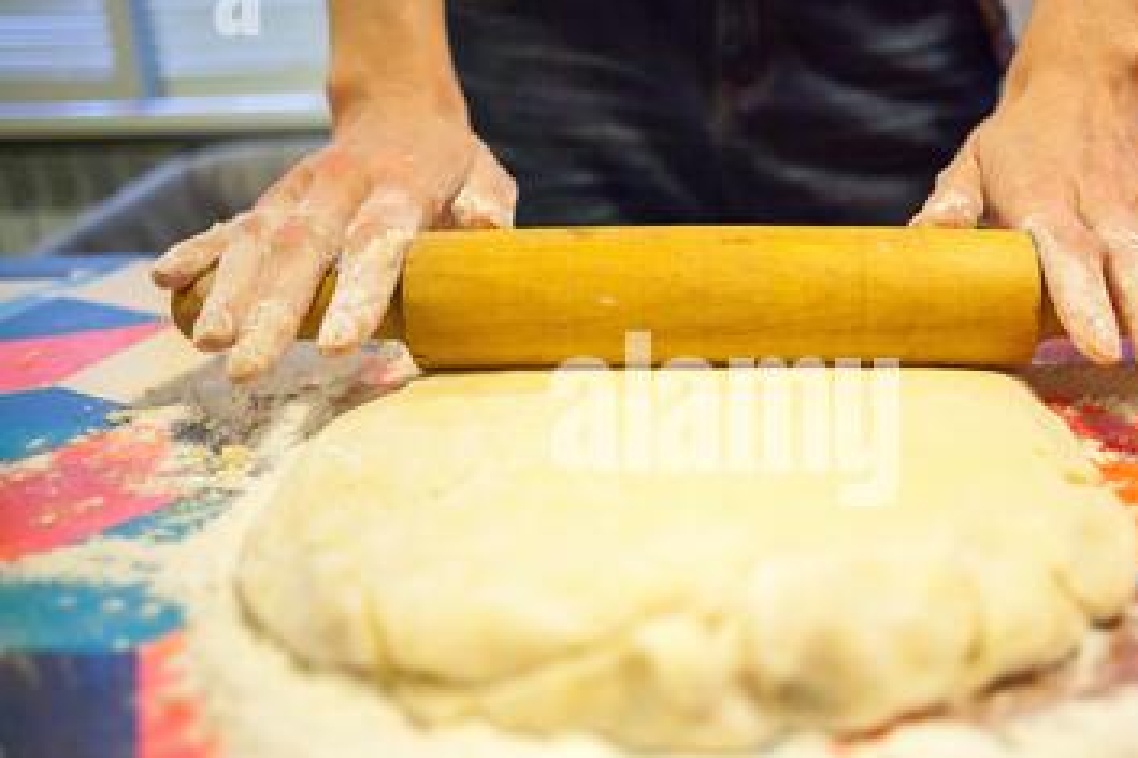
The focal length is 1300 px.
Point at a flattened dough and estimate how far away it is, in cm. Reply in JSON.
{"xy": [685, 562], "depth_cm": 37.6}
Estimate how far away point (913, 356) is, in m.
0.519
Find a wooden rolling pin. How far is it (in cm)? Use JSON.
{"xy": [723, 295], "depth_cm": 50.3}
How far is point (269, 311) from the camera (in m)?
0.504
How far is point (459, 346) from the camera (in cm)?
51.7
